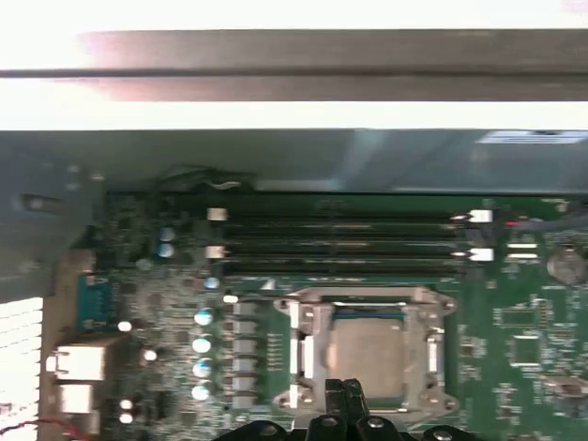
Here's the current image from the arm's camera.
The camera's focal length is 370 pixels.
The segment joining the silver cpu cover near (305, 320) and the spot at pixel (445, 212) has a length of 10.1 cm.
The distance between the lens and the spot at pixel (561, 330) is 21.0 cm.
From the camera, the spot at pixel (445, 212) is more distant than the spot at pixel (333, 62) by 14.5 cm.
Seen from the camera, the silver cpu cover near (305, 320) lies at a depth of 20.7 cm.
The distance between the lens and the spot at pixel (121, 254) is 21.7 cm.
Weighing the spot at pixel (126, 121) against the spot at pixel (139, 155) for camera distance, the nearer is the spot at pixel (126, 121).
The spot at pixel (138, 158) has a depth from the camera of 15.5 cm.
